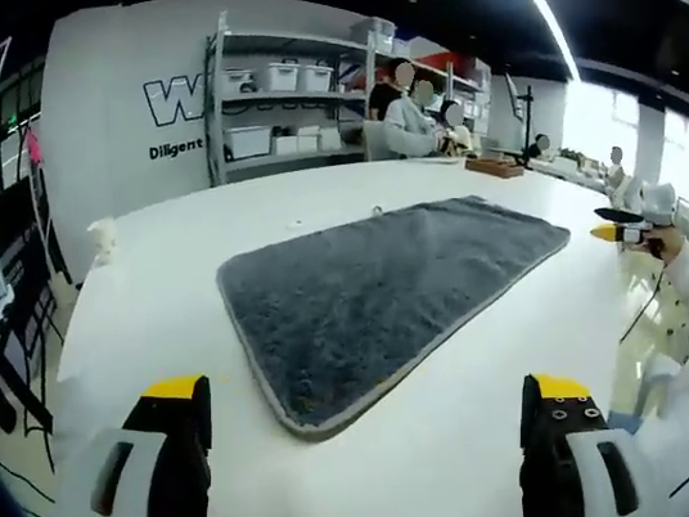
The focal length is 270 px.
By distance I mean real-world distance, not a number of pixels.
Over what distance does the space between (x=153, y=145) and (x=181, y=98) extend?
1.652 ft

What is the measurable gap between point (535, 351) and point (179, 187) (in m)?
2.748

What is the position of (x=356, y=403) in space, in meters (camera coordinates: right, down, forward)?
(0.008, 0.112, 0.190)

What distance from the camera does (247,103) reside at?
2.265 metres

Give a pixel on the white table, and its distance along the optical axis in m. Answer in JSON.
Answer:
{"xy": [139, 337], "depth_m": 0.251}

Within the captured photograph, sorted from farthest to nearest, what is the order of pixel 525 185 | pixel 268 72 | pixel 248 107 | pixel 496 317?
pixel 248 107, pixel 268 72, pixel 525 185, pixel 496 317

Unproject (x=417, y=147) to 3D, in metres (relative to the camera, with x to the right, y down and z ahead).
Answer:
(0.424, -0.663, 1.481)

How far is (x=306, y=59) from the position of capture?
240.7 cm

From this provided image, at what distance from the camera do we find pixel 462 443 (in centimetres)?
15.5

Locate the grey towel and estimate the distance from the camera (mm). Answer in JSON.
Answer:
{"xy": [383, 286], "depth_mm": 338}

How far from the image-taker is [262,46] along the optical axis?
1.883 m

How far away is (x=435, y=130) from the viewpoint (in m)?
1.587

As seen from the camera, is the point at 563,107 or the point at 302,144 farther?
the point at 563,107

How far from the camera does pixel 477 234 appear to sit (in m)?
0.485

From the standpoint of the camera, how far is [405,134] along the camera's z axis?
1448 mm

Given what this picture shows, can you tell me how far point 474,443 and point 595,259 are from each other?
20.48 inches

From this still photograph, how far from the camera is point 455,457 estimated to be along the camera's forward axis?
145 millimetres

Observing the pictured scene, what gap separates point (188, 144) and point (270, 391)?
2.634 m

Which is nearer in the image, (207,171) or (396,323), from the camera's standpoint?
(396,323)
